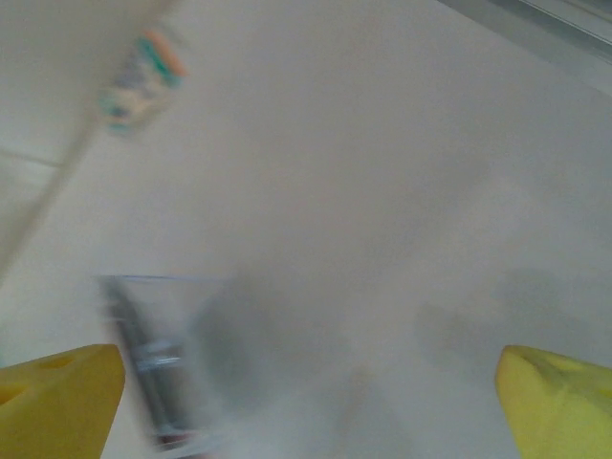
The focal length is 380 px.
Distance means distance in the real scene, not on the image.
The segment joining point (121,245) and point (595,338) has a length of 36.8 centimeters.
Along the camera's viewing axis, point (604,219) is 18.6 centimeters out.
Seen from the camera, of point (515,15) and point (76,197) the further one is point (76,197).
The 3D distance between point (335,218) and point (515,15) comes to 16.7 centimeters.
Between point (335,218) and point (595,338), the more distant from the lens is point (335,218).
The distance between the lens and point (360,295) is 23.9 centimeters.
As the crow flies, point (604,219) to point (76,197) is 46.5 centimeters.
